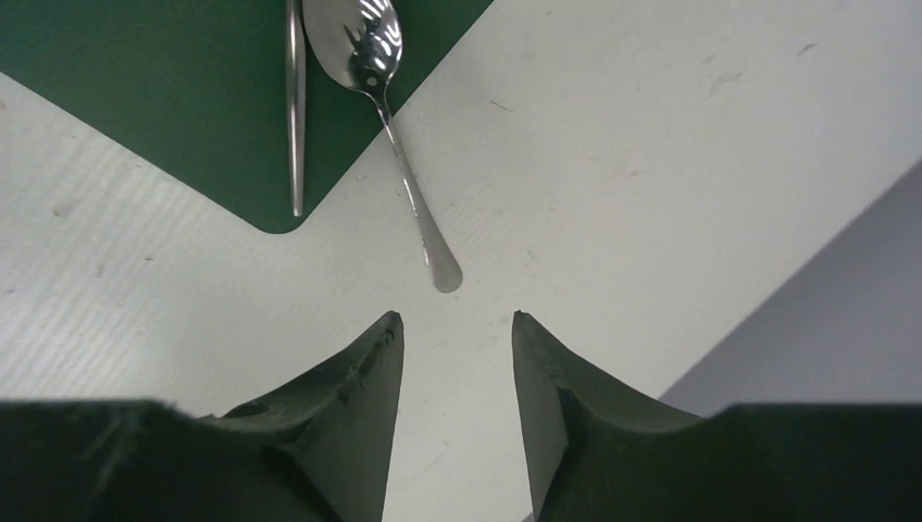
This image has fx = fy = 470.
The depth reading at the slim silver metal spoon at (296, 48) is 19.0 centimetres.
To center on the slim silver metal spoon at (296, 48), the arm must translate left.
